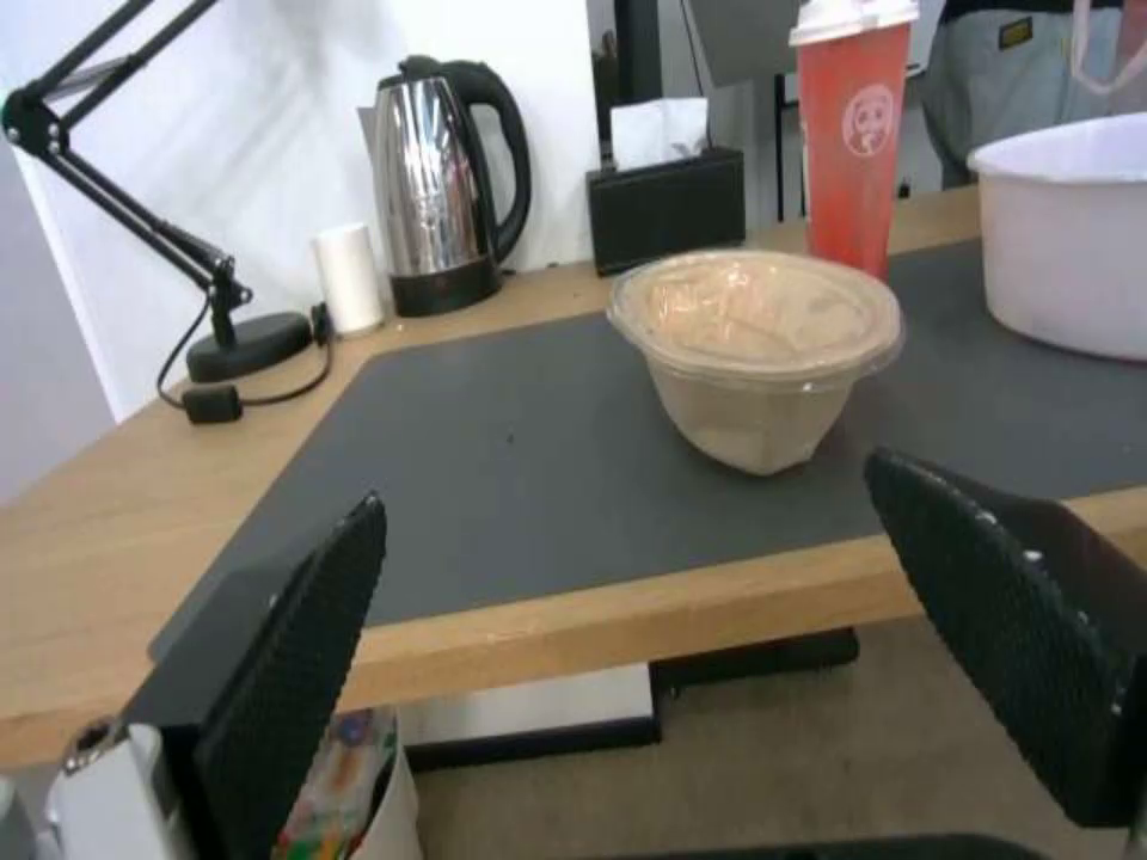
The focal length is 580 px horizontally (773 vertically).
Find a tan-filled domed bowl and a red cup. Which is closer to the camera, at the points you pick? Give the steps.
Tan-filled domed bowl: pixel (735, 384), depth ≈ 27.2 cm
Red cup: pixel (850, 73), depth ≈ 41.1 cm
Compare the depths: 27.2 < 41.1
Answer: tan-filled domed bowl
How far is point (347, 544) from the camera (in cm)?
9.8
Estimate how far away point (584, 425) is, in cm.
42.0
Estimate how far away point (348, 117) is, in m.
0.849
